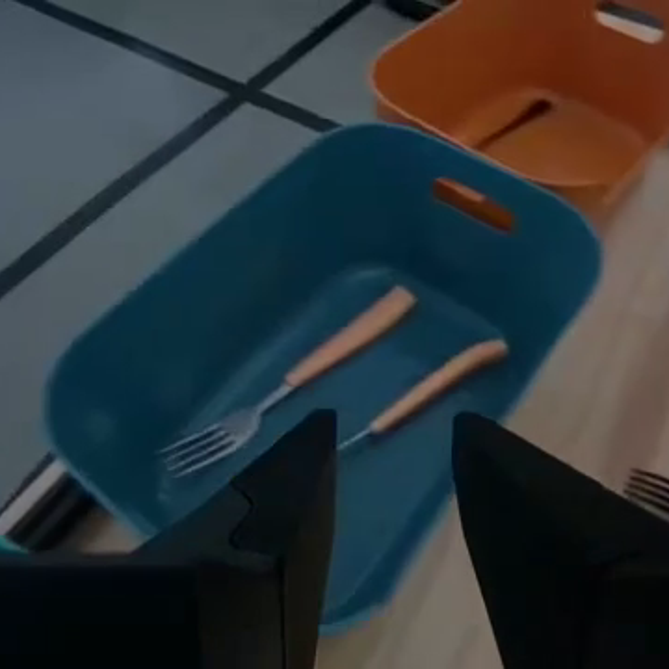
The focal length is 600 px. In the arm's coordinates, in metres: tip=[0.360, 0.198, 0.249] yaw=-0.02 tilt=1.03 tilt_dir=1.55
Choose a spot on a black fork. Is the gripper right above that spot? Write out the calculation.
Black fork: pixel (655, 491)
Spot straight below the gripper: below the picture
Error right in the picture ≈ 0.173 m
Error up in the picture ≈ 0.103 m
Picture right, in the arm's axes = (cos(yaw), sin(yaw)) = (cos(-0.02), sin(-0.02)) = (1.000, -0.020)
Picture up, in the arm's axes = (-sin(yaw), cos(yaw)) = (0.020, 1.000)
Move = error right * picture right + error up * picture up = 0.173 * (1.000, -0.020) + 0.103 * (0.020, 1.000) = (0.175, 0.100) m
Goal = tip + move = (0.360, 0.198) + (0.175, 0.100) = (0.535, 0.298) m
Distance to move = sqrt(0.175^2 + 0.100^2) = 0.202 m
Lined up (within 0.02 m)? 0.202 >= 0.02, so no
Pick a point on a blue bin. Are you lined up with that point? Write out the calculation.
Blue bin: pixel (350, 229)
Spot straight below the gripper: below the picture
Error right in the picture ≈ -0.012 m
Error up in the picture ≈ 0.272 m
Picture right, in the arm's axes = (cos(yaw), sin(yaw)) = (cos(-0.02), sin(-0.02)) = (1.000, -0.020)
Picture up, in the arm's axes = (-sin(yaw), cos(yaw)) = (0.020, 1.000)
Move = error right * picture right + error up * picture up = -0.012 * (1.000, -0.020) + 0.272 * (0.020, 1.000) = (-0.007, 0.272) m
Goal = tip + move = (0.360, 0.198) + (-0.007, 0.272) = (0.353, 0.470) m
Distance to move = sqrt((-0.007)^2 + 0.272^2) = 0.272 m
Lined up (within 0.02 m)? 0.272 >= 0.02, so no
